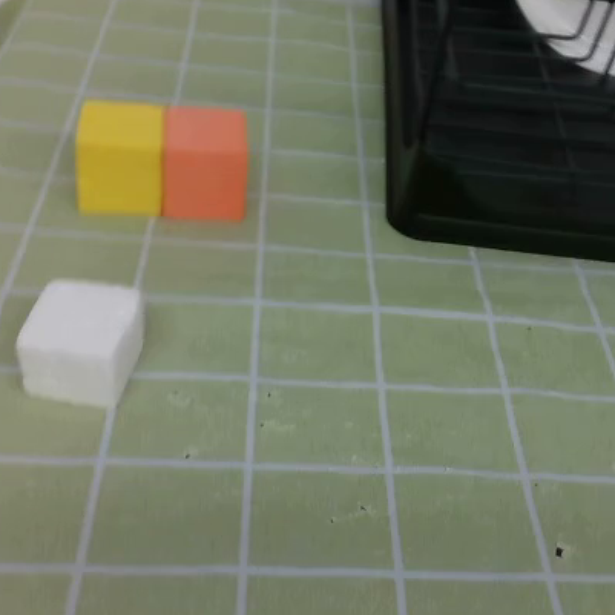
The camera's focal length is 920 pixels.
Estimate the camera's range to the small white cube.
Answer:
12.6 inches
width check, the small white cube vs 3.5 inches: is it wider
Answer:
No
